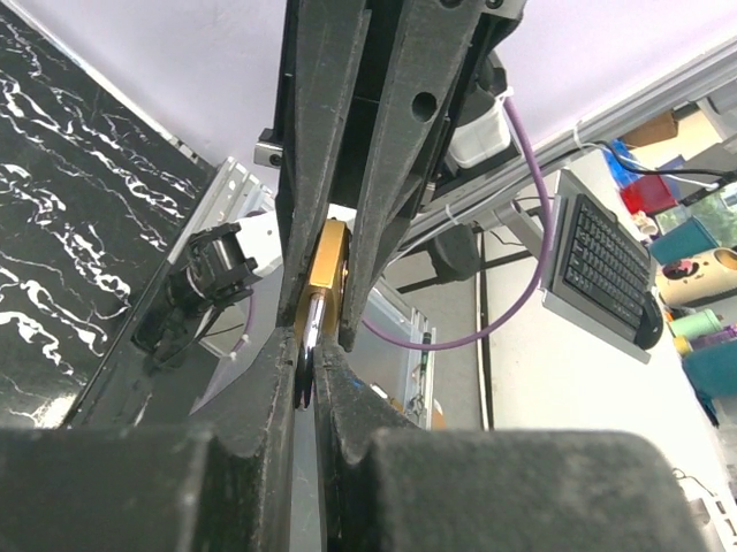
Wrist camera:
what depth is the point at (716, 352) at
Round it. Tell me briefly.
Its depth is about 229 cm.

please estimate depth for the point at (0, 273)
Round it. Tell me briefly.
Depth: 48 cm.

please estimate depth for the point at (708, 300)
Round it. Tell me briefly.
267 cm or so.

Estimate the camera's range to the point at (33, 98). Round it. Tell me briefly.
Roughly 59 cm from the viewpoint.

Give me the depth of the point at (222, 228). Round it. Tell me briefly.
It's 55 cm away.

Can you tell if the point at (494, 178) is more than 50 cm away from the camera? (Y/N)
Y.

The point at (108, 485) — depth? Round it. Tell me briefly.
The camera is 3 cm from the point at (108, 485).

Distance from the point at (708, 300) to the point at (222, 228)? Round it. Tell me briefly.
Around 282 cm, point to point.

